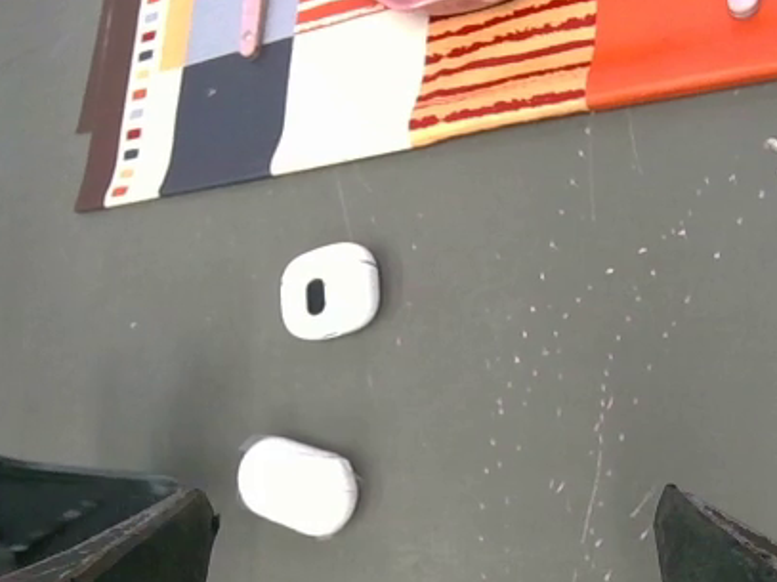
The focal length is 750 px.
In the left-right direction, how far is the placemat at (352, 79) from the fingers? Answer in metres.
left 0.050 meters
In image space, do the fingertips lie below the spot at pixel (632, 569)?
no
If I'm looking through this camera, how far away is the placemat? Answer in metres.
~0.406 meters
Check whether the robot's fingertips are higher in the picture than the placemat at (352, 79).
no
